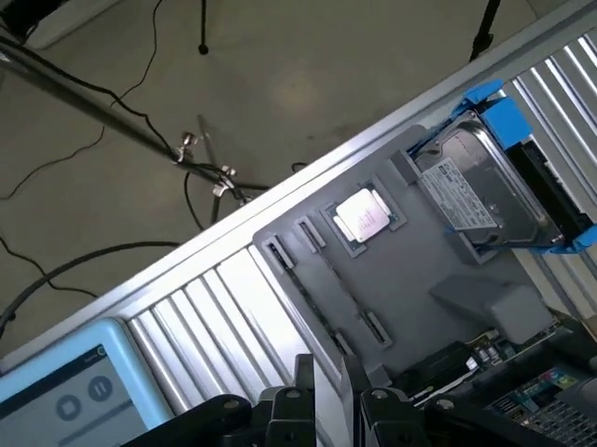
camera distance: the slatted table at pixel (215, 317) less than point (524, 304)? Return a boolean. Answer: false
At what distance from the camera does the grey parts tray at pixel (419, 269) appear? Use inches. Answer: Approximately 14.2 in.
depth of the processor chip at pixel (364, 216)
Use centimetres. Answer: Its depth is about 35.0 cm.
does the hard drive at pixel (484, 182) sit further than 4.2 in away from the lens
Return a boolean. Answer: true
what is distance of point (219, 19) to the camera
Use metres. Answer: Approximately 1.262 m.
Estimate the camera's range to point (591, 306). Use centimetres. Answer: Its depth is about 36.2 cm.
